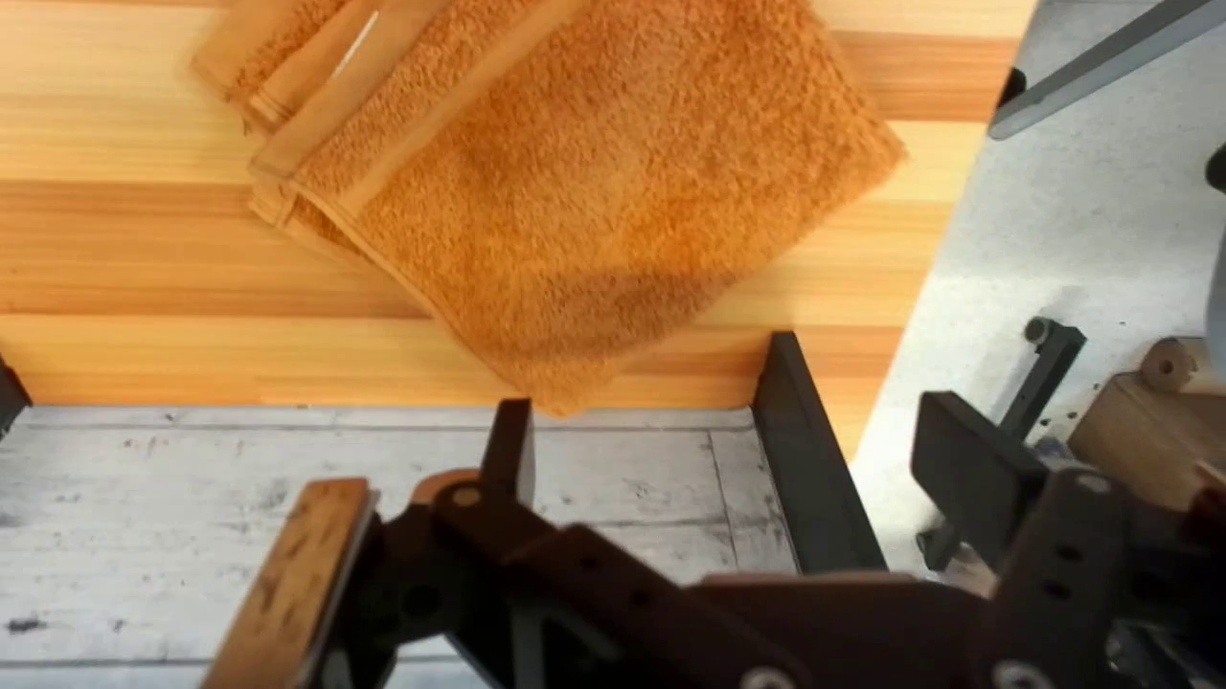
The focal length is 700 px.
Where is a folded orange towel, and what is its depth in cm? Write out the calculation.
Position in the image: (574, 191)
Edges: (251, 207), (841, 207)
Span in pixels = 841 − 251 = 590 px
True span ≈ 20.8 cm
Depth = focal length × true span ÷ span in pixels = 700 × 20.8 ÷ 590 = 24.7 cm
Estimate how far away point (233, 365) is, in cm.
29.8
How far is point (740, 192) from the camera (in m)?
0.241
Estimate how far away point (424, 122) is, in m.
0.227
